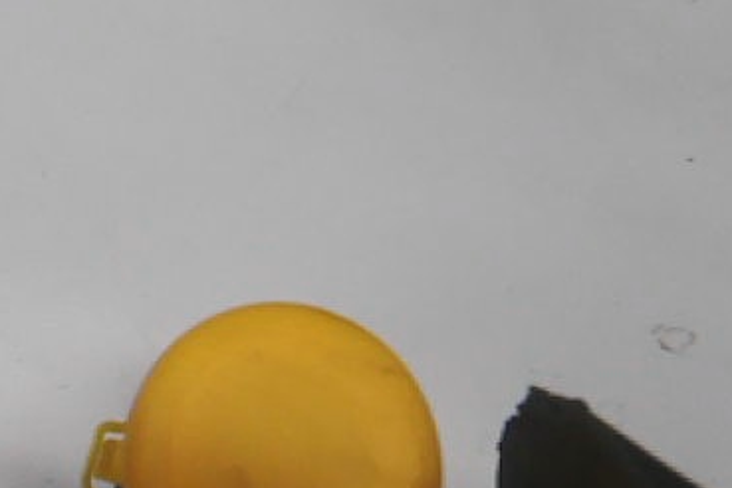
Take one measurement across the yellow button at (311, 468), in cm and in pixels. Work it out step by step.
Actual size ≈ 3.8 cm
Edge pixels: (123, 468), (441, 468)
Apparent size = 441 − 123 = 318 px
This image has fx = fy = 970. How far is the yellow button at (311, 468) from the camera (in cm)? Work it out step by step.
Distance from the camera = focal length × actual size ÷ apparent size = 970 × 3.8 ÷ 318 = 11.6 cm
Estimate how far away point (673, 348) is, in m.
0.208
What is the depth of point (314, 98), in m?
0.218
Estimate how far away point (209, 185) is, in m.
0.208
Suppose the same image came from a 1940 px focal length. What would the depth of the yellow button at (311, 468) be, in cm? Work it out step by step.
Distance from the camera = focal length × actual size ÷ apparent size = 1940 × 3.8 ÷ 318 = 23.2 cm
